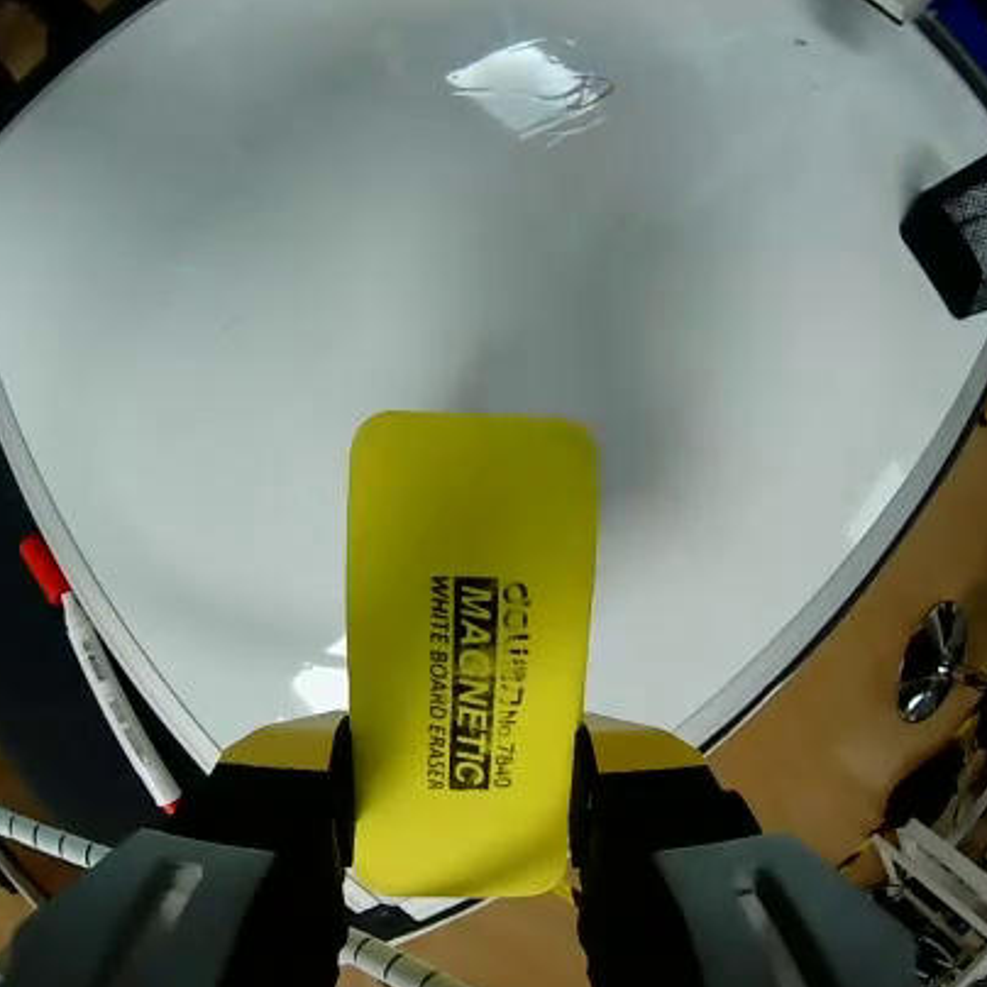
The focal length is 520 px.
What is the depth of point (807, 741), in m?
0.212
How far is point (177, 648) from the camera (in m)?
0.197
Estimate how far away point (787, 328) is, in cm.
19.7
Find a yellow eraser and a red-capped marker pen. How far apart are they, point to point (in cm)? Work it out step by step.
Yellow eraser: pixel (472, 629), depth ≈ 9.1 cm
Red-capped marker pen: pixel (101, 677), depth ≈ 19.3 cm
Gap in the image plane ≈ 18.7 cm
Depth gap = 19.3 − 9.1 = 10.2 cm
Distance = √(gap in the image plane² + depth gap²) = √(18.7² + 10.2²) = 21.3 cm
